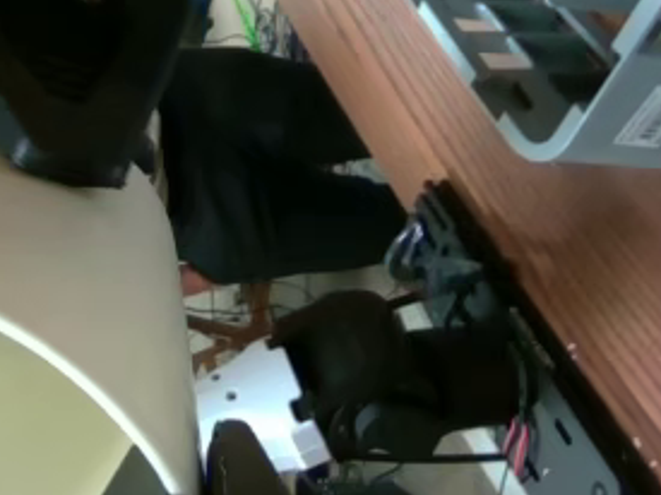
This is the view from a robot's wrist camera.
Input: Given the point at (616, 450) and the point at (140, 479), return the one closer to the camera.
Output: Should be the point at (140, 479).
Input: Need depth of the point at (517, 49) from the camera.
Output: It's roughly 0.423 m from the lens.
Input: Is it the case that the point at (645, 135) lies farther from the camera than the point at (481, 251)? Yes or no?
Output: No
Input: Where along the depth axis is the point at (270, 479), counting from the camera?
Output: About 0.078 m from the camera.
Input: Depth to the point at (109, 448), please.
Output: I'd estimate 0.131 m.
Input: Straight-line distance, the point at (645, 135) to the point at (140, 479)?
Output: It's about 0.331 m.
